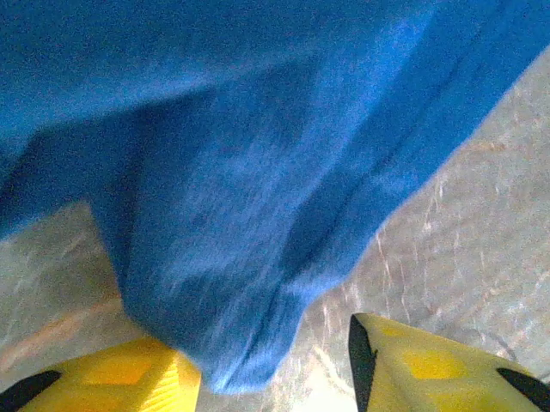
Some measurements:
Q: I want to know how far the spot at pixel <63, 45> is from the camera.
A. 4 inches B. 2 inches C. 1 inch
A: B
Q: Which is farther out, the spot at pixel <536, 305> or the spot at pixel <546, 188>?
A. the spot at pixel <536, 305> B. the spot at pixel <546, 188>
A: A
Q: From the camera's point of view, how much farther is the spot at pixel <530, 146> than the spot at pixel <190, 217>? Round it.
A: 2 inches
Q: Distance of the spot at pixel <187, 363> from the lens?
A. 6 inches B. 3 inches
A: B
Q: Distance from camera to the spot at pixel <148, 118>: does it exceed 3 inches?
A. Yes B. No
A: B
